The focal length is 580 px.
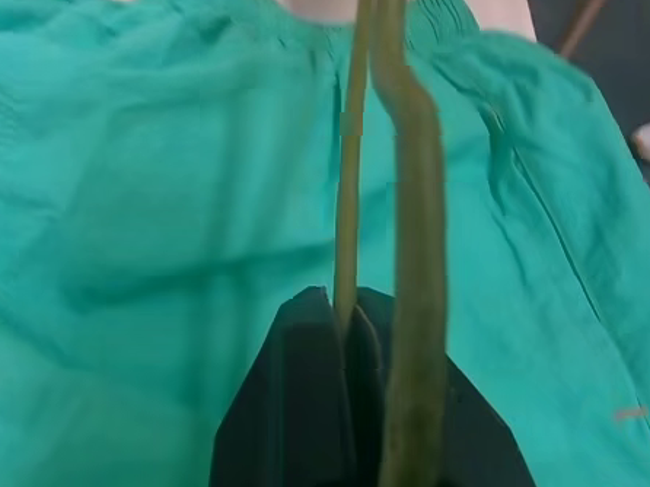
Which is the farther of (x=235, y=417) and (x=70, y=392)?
(x=70, y=392)

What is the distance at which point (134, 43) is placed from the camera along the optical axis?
19.1 centimetres

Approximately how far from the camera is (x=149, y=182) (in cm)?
17.9

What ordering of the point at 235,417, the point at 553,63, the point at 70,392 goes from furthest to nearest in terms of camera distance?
the point at 553,63 > the point at 70,392 > the point at 235,417

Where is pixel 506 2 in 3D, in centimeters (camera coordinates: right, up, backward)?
(9.8, 13.1, -31.7)

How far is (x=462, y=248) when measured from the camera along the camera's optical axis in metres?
0.210

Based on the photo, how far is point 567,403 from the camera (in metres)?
0.180

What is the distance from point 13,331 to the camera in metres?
0.162

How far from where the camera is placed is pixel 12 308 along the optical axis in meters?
0.164

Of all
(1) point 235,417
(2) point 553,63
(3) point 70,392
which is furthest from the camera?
(2) point 553,63

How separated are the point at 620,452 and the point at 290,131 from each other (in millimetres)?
145

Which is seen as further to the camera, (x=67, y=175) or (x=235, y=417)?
(x=67, y=175)

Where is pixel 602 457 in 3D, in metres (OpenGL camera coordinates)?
(0.082, -0.064, -0.171)

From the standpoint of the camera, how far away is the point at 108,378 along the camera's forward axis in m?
0.163

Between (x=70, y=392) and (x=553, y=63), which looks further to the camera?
(x=553, y=63)

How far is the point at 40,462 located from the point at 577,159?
204 mm

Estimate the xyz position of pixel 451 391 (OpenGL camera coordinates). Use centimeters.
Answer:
(1.5, -1.8, -6.8)

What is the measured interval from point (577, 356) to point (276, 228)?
106 mm

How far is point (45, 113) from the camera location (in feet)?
0.572

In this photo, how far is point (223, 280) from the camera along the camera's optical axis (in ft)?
0.592

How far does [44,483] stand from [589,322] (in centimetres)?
17.3

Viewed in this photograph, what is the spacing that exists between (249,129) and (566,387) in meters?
0.133

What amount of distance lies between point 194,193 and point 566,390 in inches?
5.24
